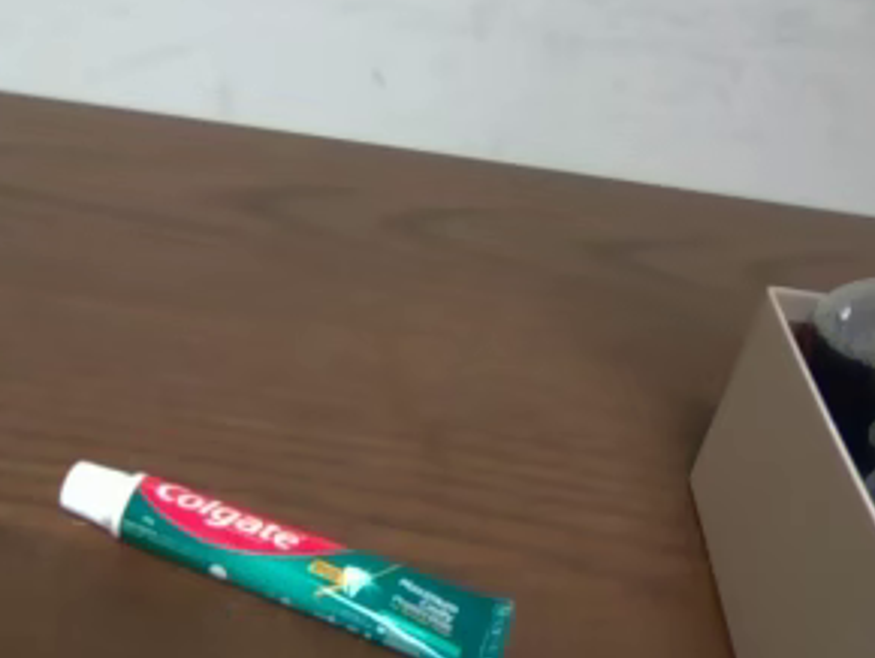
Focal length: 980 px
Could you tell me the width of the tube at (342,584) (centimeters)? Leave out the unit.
2.2
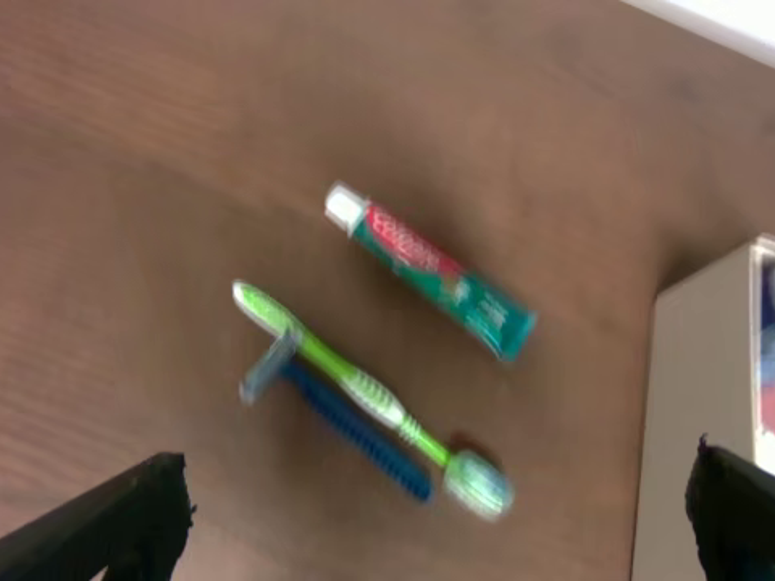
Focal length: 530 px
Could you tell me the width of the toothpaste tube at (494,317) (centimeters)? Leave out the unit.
2.6
